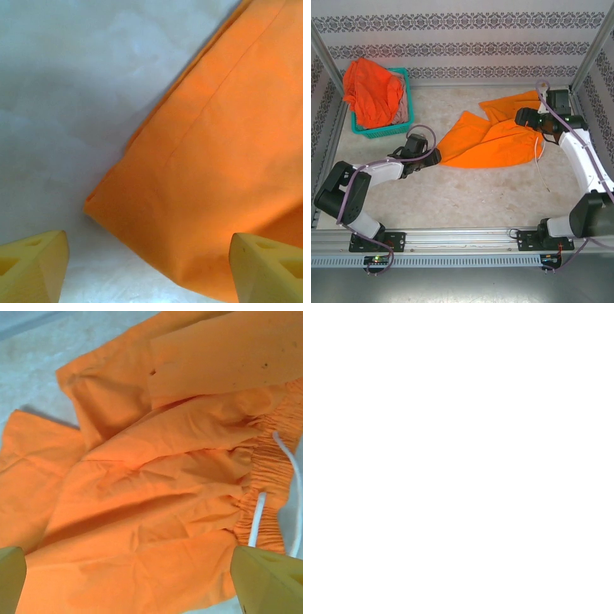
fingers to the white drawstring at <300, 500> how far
That's about 239 millimeters.
